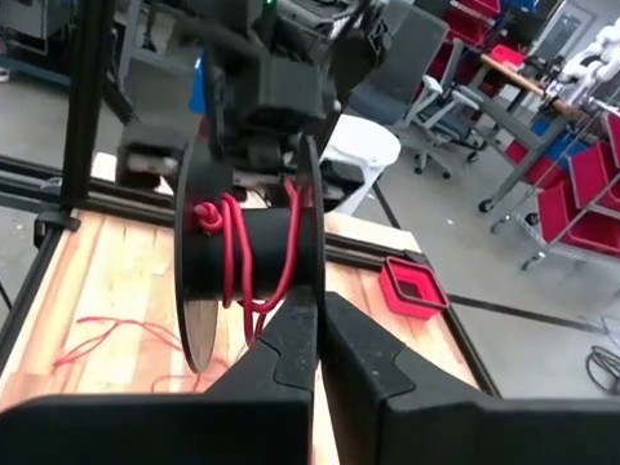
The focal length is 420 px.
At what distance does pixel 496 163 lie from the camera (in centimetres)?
489.0

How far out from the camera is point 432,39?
287.7 centimetres

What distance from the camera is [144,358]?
523mm

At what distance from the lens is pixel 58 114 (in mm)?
2131

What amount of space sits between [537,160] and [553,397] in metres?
1.934

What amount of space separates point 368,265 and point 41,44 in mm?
2396

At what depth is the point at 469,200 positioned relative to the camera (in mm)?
3692

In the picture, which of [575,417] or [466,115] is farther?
[466,115]

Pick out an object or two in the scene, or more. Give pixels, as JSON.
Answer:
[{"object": "small black spool", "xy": [274, 243]}]

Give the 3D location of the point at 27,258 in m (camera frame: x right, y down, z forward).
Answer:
(-1.006, 0.094, 1.403)

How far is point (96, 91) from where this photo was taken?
1.821 feet

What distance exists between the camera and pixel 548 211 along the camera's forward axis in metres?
3.165

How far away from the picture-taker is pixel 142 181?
0.911ft

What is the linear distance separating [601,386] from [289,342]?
291.3cm

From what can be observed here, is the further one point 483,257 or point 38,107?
point 483,257

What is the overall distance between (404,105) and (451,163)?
144.2 centimetres

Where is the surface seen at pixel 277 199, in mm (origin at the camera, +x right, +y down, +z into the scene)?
(-26, -25, 313)

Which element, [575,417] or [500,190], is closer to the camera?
[575,417]
